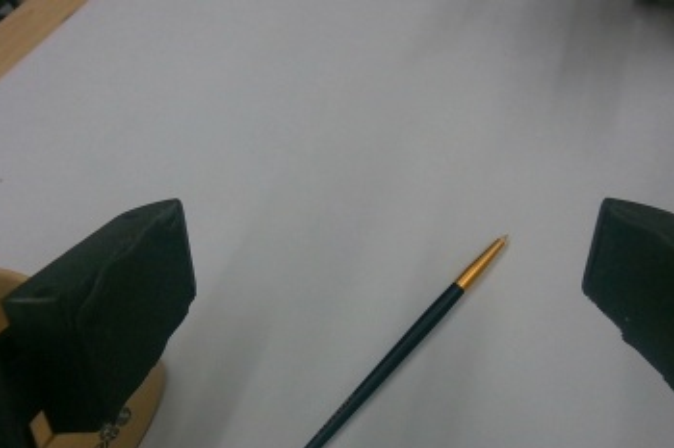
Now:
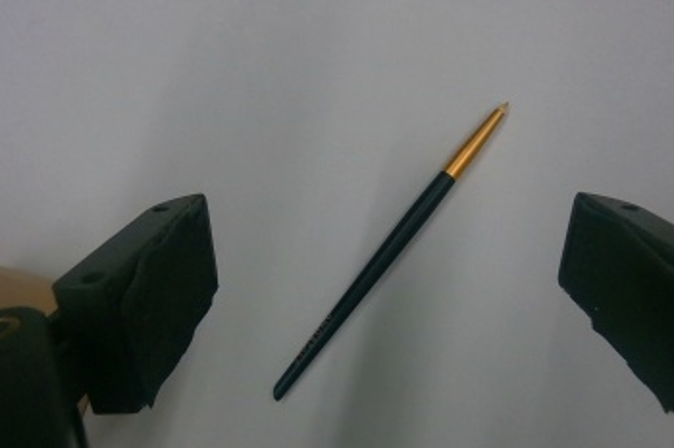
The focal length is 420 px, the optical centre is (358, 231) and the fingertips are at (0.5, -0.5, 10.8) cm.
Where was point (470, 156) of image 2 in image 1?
[477, 273]
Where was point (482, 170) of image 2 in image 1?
[487, 286]
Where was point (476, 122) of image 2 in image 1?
[481, 248]
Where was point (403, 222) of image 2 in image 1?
[421, 319]
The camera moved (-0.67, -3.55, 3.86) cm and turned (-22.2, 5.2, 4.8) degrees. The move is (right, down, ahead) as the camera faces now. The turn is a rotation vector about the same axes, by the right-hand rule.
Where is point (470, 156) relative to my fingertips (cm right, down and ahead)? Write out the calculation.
In image 1: (477, 273)
Lens distortion: small
With the camera's turn undone = (477, 273) rotated by (22.2, -5.2, -4.8) degrees = (437, 99)
Disparity in y = 99 − 156 = -57 px
Pixels from centre = 99 − 231 = -132 px
Depth = (focal length × move down − pixels from centre × move ahead) / disparity = (420 × (-3.55) − (-132) × 3.86) / (-57) = (-1491 − (-509.52)) / (-57) = -981.48 / (-57) = 17.2 cm
Right of the camera = (x − centre x) × depth / focal length = (470 − 358) × 17.2 / 420 = 4.6 cm
Down from the camera = (y − centre y) × depth / focal length = (156 − 231) × 17.2 / 420 = -3.1 cm
From the fingertips = (right, down, depth) − fingertips = (4.6, -3.1, 17.2) − (0.5, -0.5, 10.8) = (4.1, -2.6, 6.4) cm
Would closing now pinch that exact spot? no
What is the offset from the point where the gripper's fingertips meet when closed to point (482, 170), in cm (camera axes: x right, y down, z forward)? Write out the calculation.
In image 1: (487, 286)
Lens distortion: small
With the camera's turn undone = (487, 286) rotated by (22.2, -5.2, -4.8) degrees = (446, 112)
Disparity in y = 112 − 170 = -58 px
Pixels from centre = 112 − 231 = -119 px
Depth = (focal length × move down − pixels from centre × move ahead) / disparity = (420 × (-3.55) − (-119) × 3.86) / (-58) = (-1491 − (-459.34)) / (-58) = -1031.66 / (-58) = 17.8 cm
Right of the camera = (x − centre x) × depth / focal length = (482 − 358) × 17.8 / 420 = 5.3 cm
Down from the camera = (y − centre y) × depth / focal length = (170 − 231) × 17.8 / 420 = -2.6 cm
From the fingertips = (right, down, depth) − fingertips = (5.3, -2.6, 17.8) − (0.5, -0.5, 10.8) = (4.8, -2.1, 7.0) cm
Would closing now pinch that exact spot? no
